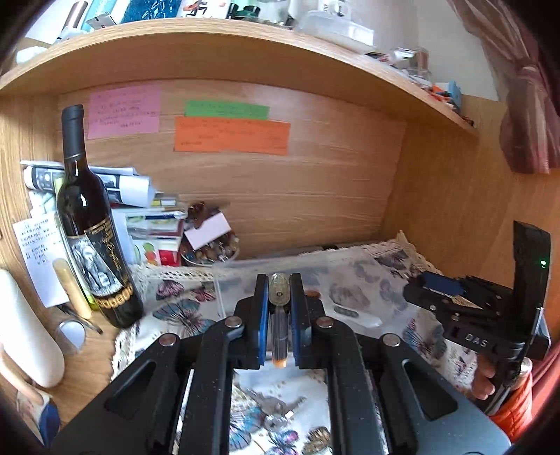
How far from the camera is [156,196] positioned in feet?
1.023

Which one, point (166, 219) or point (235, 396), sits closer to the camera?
point (235, 396)

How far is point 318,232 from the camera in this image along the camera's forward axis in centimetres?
50.8

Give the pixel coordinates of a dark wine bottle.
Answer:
(91, 238)

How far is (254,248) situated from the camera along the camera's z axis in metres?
0.464

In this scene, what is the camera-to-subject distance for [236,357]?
0.068m

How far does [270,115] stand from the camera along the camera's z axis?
34.7 centimetres

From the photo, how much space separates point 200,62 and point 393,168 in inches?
19.70

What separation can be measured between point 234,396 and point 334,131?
18.47 inches

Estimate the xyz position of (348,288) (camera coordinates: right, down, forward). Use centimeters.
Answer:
(12.6, 11.6, 37.0)

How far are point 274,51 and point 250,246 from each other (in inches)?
14.83

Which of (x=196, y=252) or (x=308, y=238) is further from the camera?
(x=308, y=238)

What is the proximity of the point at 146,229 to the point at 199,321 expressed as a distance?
0.144m

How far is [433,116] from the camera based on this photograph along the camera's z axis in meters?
0.245

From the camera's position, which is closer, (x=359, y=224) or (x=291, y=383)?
(x=291, y=383)

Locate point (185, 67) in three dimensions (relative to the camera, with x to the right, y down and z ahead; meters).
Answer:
(-0.118, -0.198, 0.193)

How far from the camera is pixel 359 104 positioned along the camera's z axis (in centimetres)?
37.0

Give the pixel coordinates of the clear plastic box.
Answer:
(350, 277)

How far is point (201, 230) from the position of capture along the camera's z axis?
32.7cm
